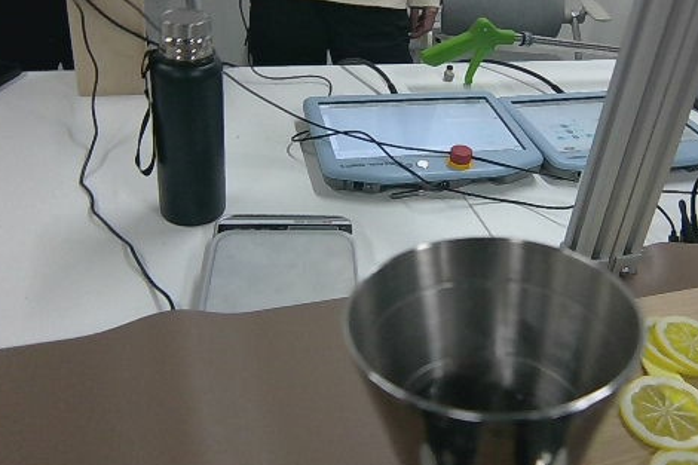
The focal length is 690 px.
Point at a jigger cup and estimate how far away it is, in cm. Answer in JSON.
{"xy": [513, 421], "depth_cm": 17.4}
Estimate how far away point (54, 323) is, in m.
0.615
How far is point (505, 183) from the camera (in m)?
0.923
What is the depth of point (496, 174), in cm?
89.2
